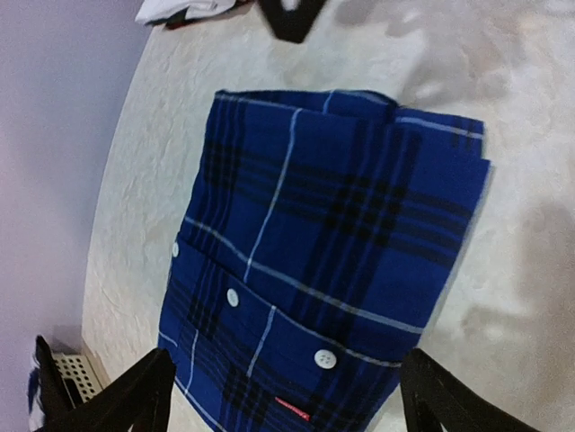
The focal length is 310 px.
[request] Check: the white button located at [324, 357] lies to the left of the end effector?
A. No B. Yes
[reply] A
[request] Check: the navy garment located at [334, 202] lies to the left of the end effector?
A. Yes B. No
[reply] B
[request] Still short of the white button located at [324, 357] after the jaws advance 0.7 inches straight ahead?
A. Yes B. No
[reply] A
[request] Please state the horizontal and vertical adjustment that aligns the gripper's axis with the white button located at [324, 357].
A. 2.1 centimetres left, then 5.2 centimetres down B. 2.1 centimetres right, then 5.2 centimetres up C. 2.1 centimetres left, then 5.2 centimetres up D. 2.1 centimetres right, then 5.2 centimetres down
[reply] D
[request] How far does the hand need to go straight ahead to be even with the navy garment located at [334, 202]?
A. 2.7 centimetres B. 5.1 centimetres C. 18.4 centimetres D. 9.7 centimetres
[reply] D
